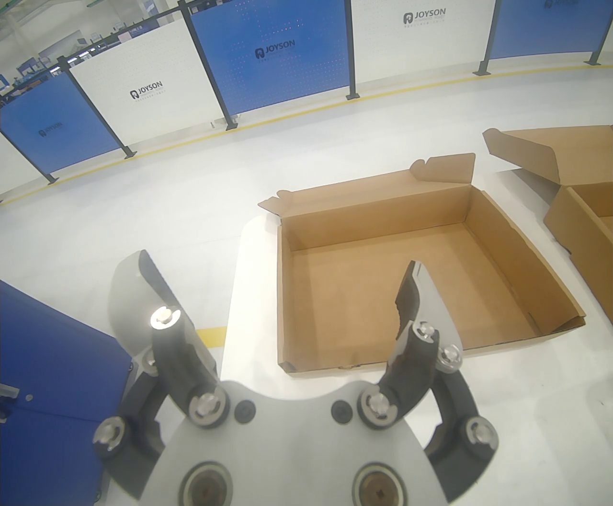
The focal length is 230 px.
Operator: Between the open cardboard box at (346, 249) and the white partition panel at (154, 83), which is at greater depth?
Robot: The white partition panel is the more distant one.
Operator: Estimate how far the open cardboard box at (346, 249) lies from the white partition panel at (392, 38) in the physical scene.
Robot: Best guess: 3058 millimetres.
